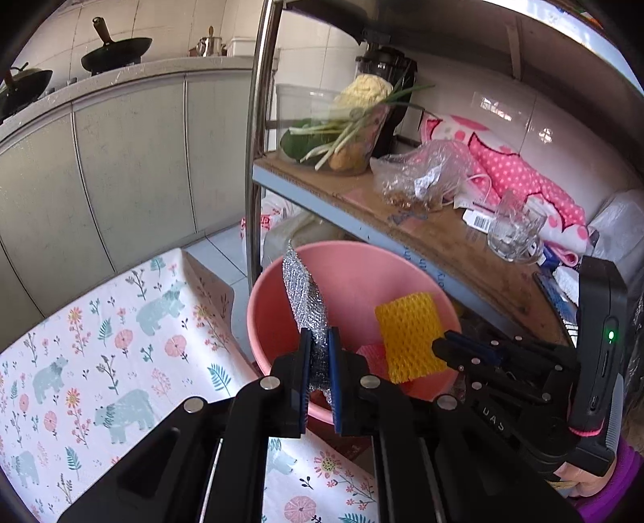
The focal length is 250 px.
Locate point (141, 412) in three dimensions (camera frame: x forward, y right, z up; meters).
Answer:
(0.136, -0.143, -0.111)

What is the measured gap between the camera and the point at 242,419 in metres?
0.060

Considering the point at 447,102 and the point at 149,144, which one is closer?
the point at 447,102

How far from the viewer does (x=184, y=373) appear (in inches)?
6.79

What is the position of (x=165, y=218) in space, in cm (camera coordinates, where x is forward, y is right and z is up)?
(80.2, -59.2, 21.3)

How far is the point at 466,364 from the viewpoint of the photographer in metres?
0.148

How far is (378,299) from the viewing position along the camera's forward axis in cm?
34.8

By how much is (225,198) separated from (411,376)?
101.4cm

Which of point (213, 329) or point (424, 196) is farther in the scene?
point (424, 196)

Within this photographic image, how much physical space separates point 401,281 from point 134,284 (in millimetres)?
325

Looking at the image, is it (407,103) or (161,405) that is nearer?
(161,405)

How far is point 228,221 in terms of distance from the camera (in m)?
1.067

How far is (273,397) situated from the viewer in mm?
74

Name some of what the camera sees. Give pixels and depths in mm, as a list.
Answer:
- limp silver scouring cloth (304, 299): 146 mm

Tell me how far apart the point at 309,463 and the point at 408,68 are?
0.620 meters

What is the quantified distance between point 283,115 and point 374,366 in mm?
422

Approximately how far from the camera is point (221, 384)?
0.556ft

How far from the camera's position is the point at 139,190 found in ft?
2.142
